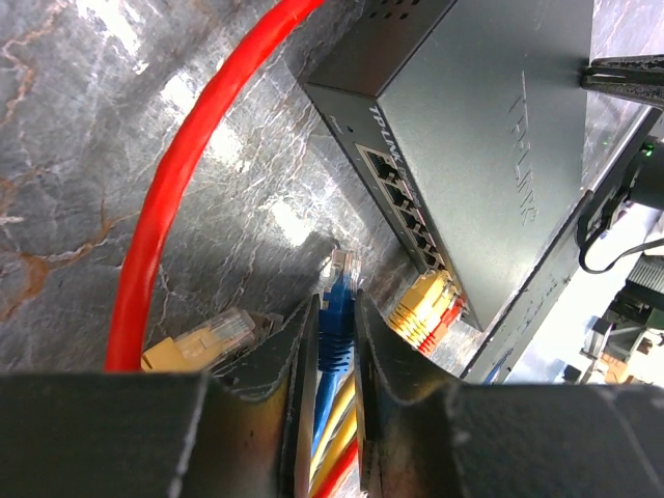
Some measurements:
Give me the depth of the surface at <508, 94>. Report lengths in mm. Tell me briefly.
I'd say 126 mm.

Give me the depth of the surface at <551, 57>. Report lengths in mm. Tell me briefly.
I'd say 135 mm.

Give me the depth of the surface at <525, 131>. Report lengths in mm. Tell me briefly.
I'd say 145 mm.

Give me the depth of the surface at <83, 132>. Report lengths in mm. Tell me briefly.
I'd say 80 mm.

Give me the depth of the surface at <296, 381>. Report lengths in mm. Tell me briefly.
I'd say 72 mm.

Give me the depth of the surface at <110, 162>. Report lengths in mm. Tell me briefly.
I'd say 85 mm.

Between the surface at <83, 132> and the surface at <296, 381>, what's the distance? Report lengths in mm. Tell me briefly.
~64 mm

